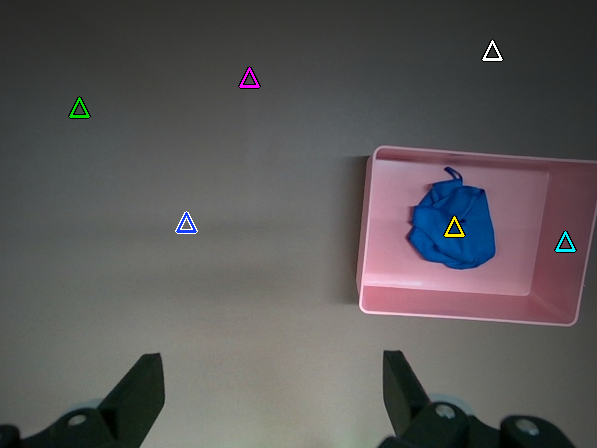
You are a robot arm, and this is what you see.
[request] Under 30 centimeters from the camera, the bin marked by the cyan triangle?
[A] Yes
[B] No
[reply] B
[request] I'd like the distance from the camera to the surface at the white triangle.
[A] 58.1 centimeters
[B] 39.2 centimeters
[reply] A
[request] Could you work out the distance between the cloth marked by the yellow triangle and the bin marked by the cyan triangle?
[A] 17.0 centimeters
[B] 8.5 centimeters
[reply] A
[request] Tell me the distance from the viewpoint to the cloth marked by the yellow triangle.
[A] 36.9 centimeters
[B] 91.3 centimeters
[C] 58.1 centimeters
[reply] C
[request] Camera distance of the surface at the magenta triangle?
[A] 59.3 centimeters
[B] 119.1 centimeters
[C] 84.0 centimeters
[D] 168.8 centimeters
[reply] A
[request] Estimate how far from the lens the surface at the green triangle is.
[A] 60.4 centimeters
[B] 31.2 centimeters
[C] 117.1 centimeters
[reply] A
